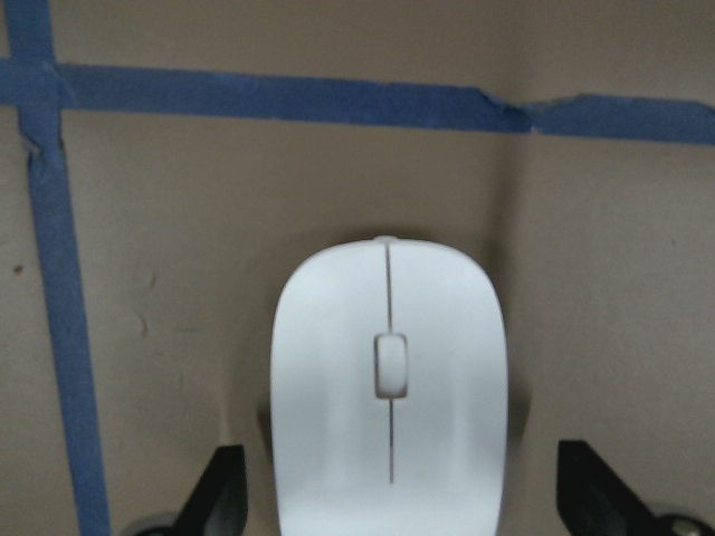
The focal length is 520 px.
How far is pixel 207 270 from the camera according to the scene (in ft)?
0.445

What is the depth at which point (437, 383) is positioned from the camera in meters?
0.124

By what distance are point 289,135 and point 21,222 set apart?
71mm

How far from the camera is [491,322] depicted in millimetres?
124

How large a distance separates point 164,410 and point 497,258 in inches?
4.03

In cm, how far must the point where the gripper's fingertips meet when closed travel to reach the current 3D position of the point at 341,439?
4.1

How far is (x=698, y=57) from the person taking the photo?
121 millimetres

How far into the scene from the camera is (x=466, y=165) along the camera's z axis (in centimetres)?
12.8

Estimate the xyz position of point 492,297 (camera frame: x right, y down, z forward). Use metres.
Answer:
(0.032, 0.007, 0.124)

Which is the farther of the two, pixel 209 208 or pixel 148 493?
pixel 148 493

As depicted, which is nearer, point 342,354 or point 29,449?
point 342,354

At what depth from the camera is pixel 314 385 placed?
0.405ft

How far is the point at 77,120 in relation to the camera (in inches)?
4.82

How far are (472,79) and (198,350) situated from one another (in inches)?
3.91

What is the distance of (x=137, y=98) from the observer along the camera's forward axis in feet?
0.398

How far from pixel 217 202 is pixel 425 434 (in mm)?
77

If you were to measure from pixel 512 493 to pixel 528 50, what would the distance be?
0.417 ft

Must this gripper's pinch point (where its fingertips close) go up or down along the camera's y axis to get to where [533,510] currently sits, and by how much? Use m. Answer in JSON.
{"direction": "down", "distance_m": 0.019}

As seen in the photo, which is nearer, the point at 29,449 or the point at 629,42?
the point at 629,42

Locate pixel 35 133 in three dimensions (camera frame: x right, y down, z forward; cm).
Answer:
(-7.7, -3.2, 12.3)

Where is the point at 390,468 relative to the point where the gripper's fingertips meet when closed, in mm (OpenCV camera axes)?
(-4, -8, -32)

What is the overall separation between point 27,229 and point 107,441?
0.213ft

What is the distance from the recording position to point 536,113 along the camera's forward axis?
0.124 m

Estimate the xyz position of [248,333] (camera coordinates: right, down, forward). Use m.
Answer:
(-0.030, 0.018, 0.142)

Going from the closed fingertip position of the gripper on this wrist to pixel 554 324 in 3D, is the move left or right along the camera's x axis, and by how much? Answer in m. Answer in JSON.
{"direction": "right", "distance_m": 0.042}
